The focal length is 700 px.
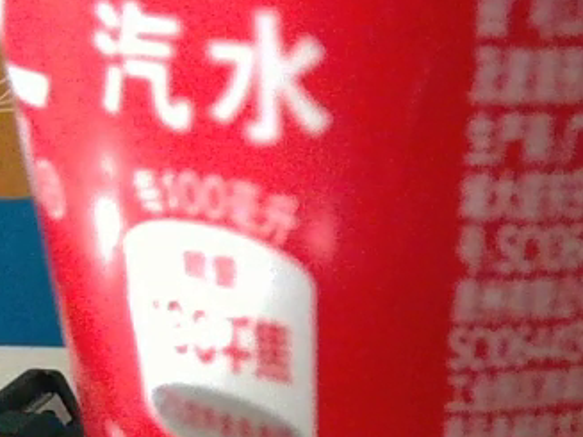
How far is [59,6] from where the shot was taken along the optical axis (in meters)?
0.05

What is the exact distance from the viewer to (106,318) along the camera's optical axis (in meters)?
0.06

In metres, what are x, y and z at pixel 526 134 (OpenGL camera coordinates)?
(0.015, 0.005, -0.043)

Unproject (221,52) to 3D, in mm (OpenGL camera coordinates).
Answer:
(-4, 10, -44)

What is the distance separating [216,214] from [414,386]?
0.059ft

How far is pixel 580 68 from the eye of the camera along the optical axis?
0.04 m

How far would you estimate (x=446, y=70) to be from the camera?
42mm

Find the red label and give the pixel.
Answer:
(412, 168)

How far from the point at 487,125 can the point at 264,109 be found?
0.01 metres

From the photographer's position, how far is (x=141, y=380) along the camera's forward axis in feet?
0.18

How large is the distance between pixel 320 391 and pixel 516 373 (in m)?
0.01

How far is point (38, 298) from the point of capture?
715 millimetres

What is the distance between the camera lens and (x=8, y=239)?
0.69 metres

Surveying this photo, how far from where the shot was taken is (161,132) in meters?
0.05
